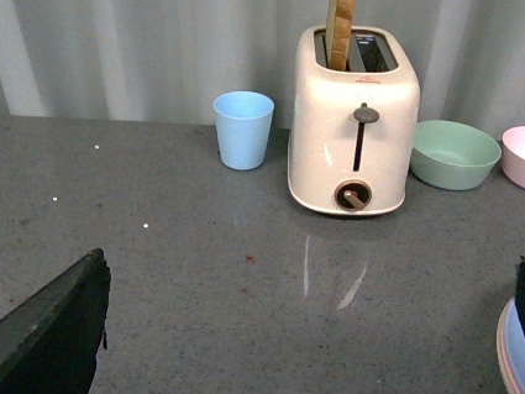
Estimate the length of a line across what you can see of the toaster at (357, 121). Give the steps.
True size ~ 12.8 cm
Edges: (293, 116), (415, 126)
Size in pixels = sqrt((415 - 293)**2 + (126 - 116)**2) = 122 px
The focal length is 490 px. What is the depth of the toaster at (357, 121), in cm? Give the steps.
Distance from the camera = focal length * true size / size in pixels = 490 * 12.8 / 122 = 51.4 cm
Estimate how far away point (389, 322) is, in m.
0.445
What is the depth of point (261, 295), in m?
0.469
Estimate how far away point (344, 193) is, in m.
0.533
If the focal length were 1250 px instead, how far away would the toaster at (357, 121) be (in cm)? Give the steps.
Distance from the camera = focal length * true size / size in pixels = 1250 * 12.8 / 122 = 131.1 cm
